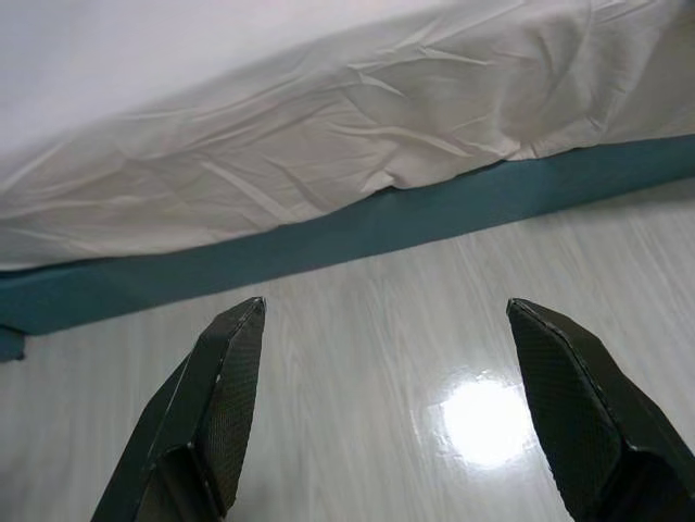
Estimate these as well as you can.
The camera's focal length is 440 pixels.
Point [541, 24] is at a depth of 17 in.
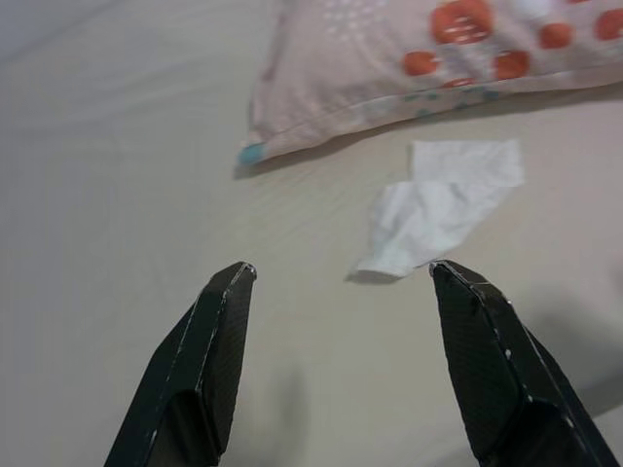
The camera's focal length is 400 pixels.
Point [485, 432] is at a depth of 3 in.
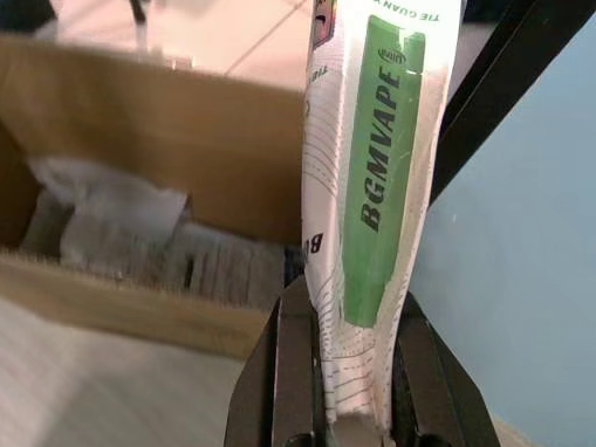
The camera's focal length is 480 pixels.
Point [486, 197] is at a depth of 13 in.
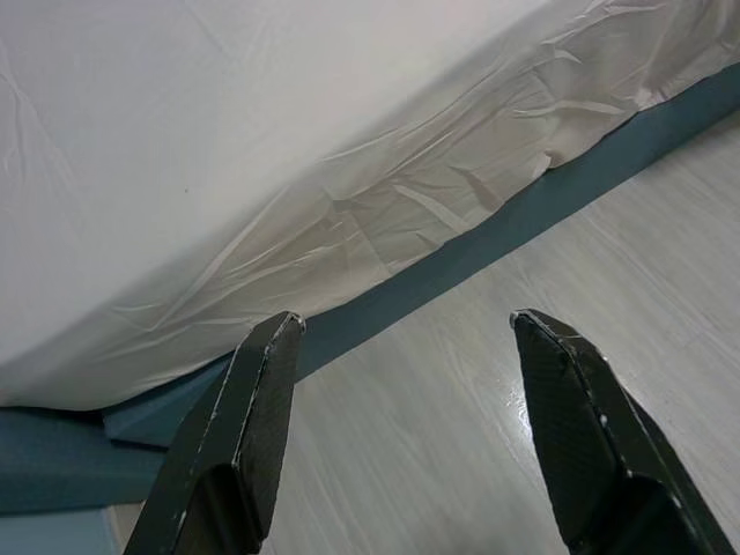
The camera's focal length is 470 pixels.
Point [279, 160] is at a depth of 19 in.
